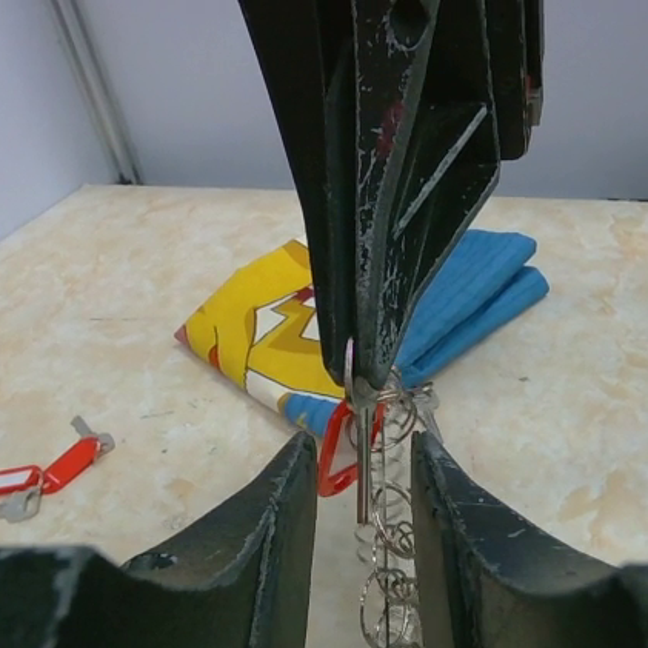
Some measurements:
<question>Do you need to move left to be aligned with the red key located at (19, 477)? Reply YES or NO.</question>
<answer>YES</answer>
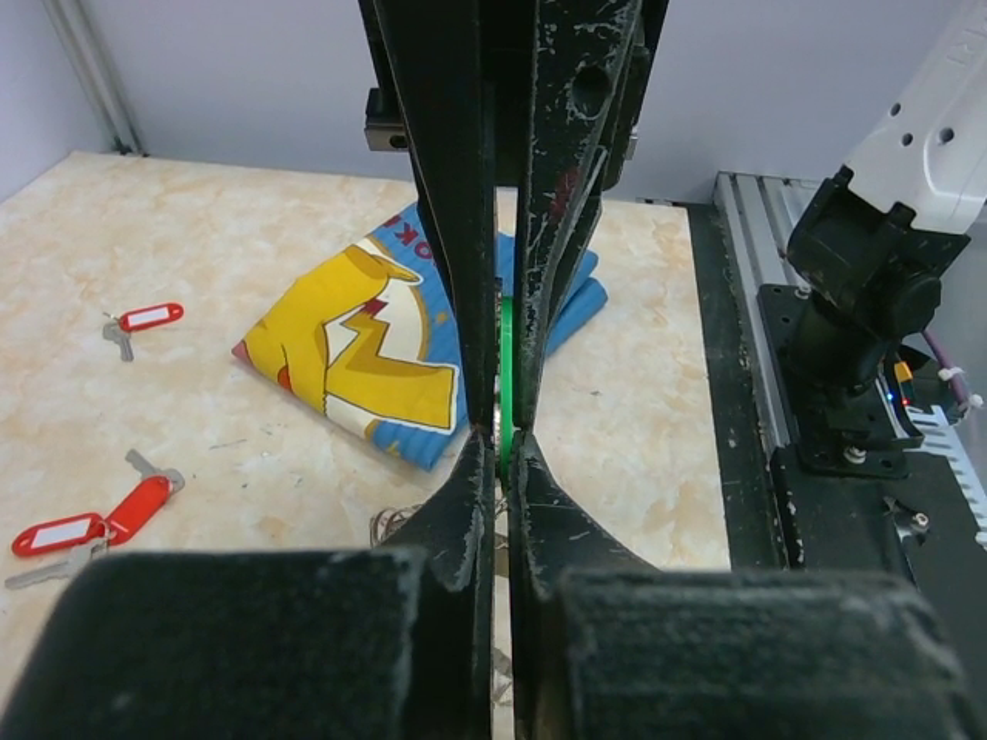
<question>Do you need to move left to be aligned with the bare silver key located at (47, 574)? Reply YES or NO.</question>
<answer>YES</answer>
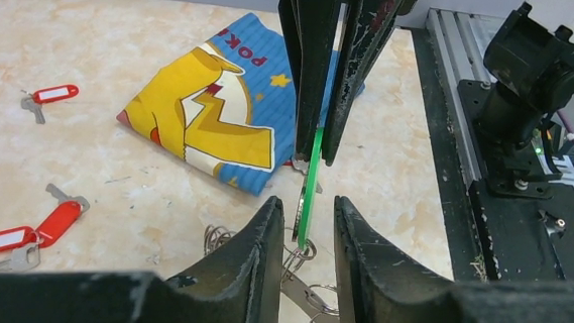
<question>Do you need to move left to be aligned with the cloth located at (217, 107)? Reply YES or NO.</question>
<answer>YES</answer>
